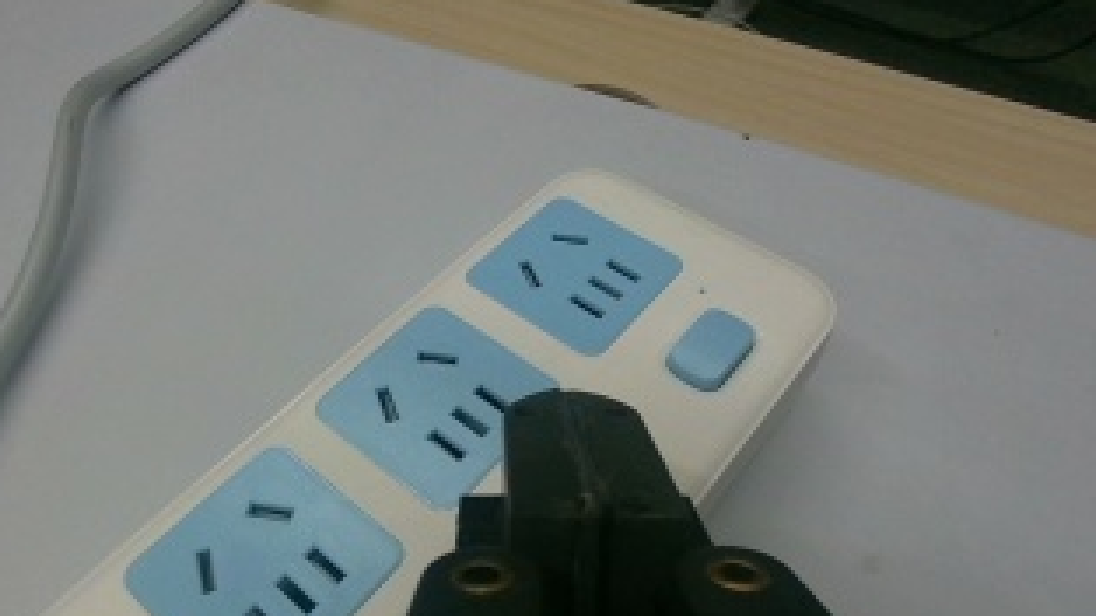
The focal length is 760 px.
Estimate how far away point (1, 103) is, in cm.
24.4
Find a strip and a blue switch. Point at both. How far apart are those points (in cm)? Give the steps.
Strip: at (337, 467), depth ≈ 13.4 cm
Blue switch: at (712, 344), depth ≈ 14.6 cm
Difference in the image plane ≈ 7.3 cm
Depth difference = 14.6 − 13.4 = 1.2 cm
Total distance = √(difference in the image plane² + depth difference²) = √(7.3² + 1.2²) = 7.4 cm
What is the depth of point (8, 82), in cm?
25.0
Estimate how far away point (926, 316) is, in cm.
18.9
